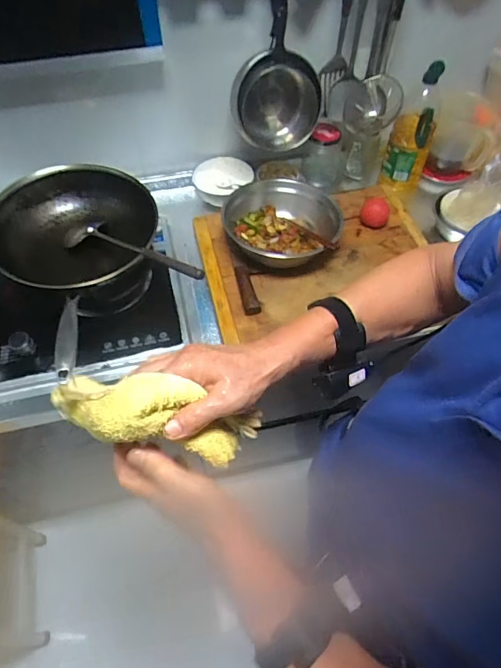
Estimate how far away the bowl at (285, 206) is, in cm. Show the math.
Edge pixels: (221, 222), (343, 222)
Actual span ≈ 26.4 cm
Span in the image = 343 − 221 = 122 px
Focal length ≈ 440 px
Distance from the camera = focal length × actual span ÷ span in the image = 440 × 26.4 ÷ 122 = 95.2 cm
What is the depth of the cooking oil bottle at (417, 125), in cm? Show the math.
Edge pixels: (434, 61), (396, 190)
Actual span ≈ 31.8 cm
Span in the image = √((434 − 396)² + (190 − 61)²) = 134 px
Distance from the camera = focal length × actual span ÷ span in the image = 440 × 31.8 ÷ 134 = 104.4 cm
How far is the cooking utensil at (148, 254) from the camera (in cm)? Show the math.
Edge pixels: (65, 238), (203, 271)
Actual span ≈ 27.3 cm
Span in the image = √((203 − 65)² + (271 − 238)²) = 142 px
Distance from the camera = focal length × actual span ÷ span in the image = 440 × 27.3 ÷ 142 = 84.6 cm
